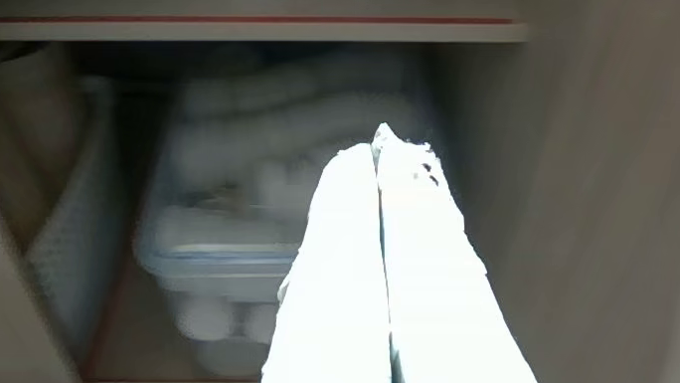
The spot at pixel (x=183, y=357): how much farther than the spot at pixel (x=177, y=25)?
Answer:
23.7 cm.
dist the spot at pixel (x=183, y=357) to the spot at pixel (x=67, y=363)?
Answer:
15.0 cm.
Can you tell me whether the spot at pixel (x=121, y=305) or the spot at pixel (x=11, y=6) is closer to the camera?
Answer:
The spot at pixel (x=11, y=6).
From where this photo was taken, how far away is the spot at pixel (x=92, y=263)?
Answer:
75.3 cm.
